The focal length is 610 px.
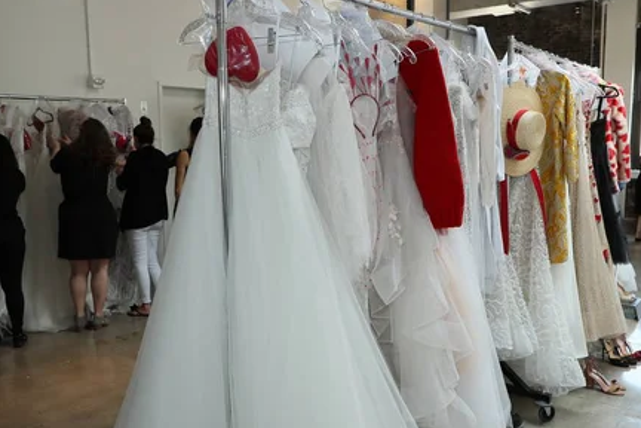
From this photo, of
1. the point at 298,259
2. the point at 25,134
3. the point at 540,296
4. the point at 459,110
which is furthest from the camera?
the point at 25,134

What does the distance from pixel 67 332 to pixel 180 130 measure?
2.32 metres

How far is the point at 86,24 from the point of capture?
5149 mm

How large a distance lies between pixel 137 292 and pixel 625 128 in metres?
3.94

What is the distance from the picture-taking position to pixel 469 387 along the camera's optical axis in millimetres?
2271

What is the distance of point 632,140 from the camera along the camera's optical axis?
10210 millimetres

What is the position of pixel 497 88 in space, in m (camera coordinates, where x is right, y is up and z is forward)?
(0.78, 0.55, 2.66)

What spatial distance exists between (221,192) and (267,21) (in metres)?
0.55

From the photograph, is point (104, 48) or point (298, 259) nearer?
point (298, 259)

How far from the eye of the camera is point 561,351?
2.90 meters

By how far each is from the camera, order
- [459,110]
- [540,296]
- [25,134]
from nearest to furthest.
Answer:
1. [459,110]
2. [540,296]
3. [25,134]

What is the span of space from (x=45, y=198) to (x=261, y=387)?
12.1ft

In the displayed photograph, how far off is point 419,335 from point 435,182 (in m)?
0.54

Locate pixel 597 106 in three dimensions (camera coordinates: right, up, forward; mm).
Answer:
(1638, 636, 3581)

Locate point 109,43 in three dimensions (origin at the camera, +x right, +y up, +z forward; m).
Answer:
(-1.81, 1.45, 5.31)

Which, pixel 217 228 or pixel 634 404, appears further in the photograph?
pixel 634 404

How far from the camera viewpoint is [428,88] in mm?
2150

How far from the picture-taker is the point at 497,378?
2.42 meters

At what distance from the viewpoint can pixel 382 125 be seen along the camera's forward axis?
219 cm

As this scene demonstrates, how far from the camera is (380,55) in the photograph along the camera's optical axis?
216 cm

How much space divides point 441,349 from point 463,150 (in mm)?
806

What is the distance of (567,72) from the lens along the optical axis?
3.53m

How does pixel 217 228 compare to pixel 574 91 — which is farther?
pixel 574 91
